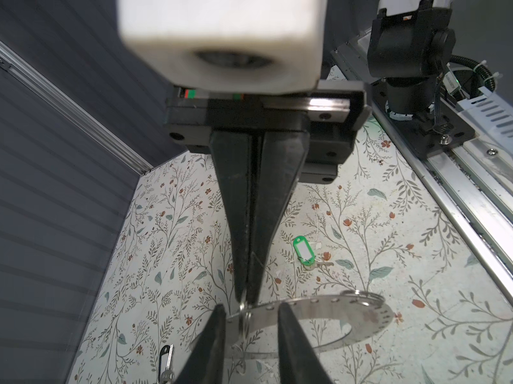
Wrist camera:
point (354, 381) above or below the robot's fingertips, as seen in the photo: below
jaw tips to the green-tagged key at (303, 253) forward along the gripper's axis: 19 centimetres
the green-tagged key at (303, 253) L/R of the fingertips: right
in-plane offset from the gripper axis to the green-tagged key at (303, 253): right: 8 centimetres, then down: 14 centimetres
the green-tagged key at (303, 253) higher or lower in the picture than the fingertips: higher
